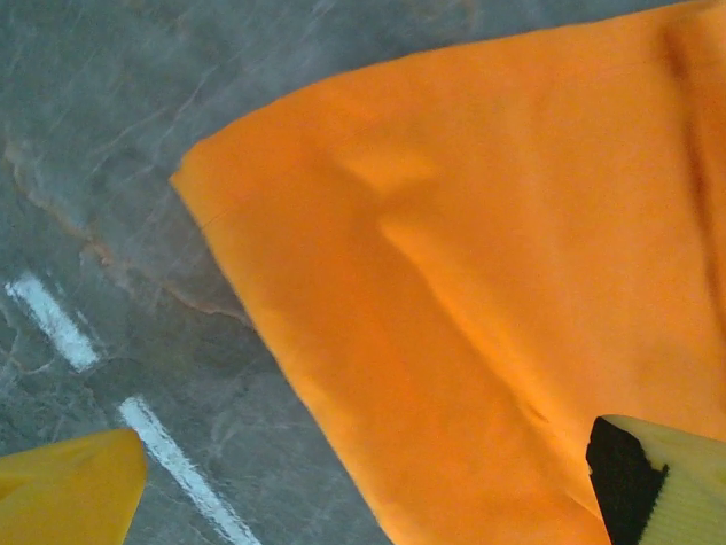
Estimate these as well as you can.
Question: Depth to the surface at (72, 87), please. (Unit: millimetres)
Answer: ~132 mm.

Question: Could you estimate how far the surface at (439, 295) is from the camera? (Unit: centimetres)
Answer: ~16.1 cm.

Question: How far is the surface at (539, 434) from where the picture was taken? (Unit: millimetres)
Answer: ~178 mm.

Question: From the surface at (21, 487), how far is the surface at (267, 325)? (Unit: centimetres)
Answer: ~8.3 cm.

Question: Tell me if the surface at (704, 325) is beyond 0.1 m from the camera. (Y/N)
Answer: Y.

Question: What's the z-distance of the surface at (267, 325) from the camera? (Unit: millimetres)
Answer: ~147 mm.

